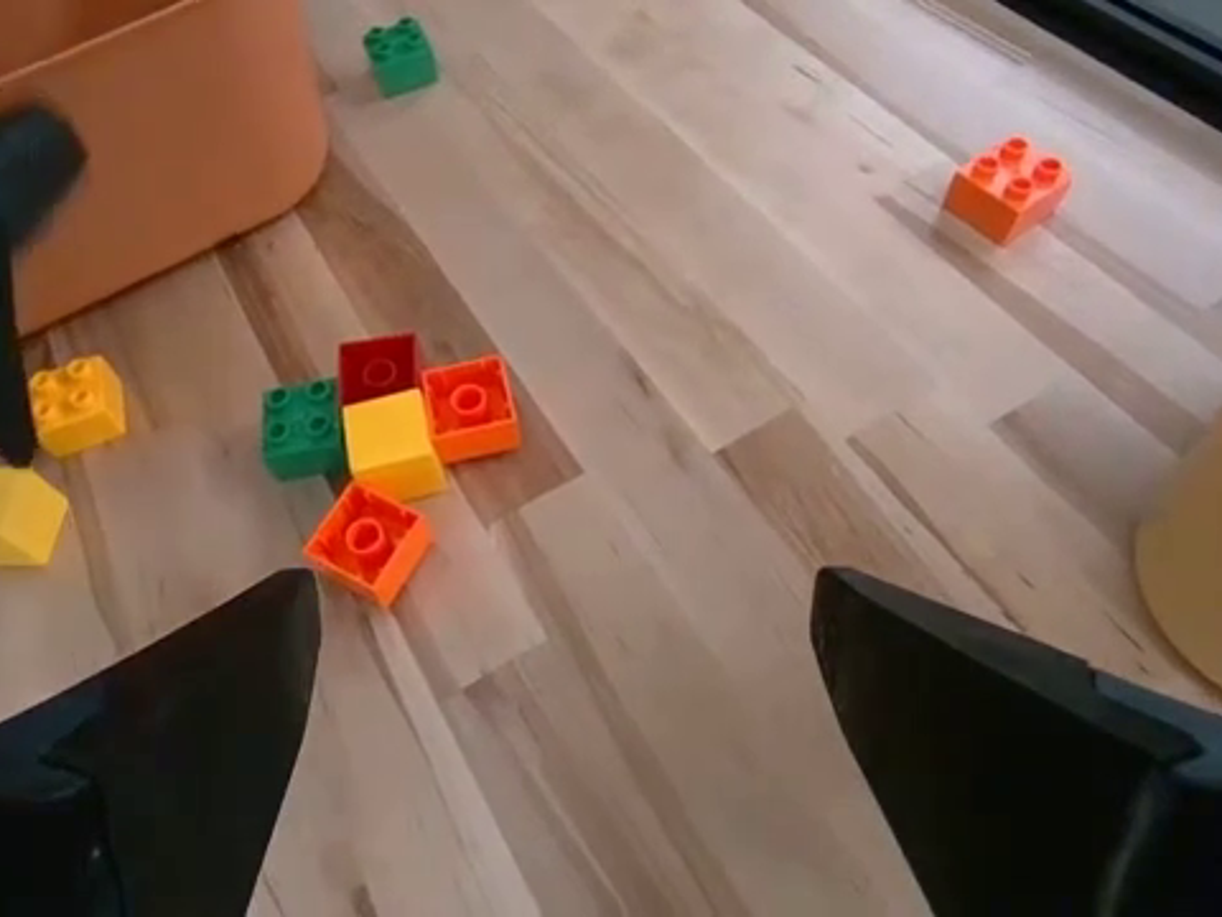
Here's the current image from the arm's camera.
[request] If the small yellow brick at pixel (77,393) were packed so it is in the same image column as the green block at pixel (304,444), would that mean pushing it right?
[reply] yes
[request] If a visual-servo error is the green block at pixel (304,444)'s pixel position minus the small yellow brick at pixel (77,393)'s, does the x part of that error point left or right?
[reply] right
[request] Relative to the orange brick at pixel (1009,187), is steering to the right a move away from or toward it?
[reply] toward
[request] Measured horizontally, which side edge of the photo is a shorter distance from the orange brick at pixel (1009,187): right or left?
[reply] right
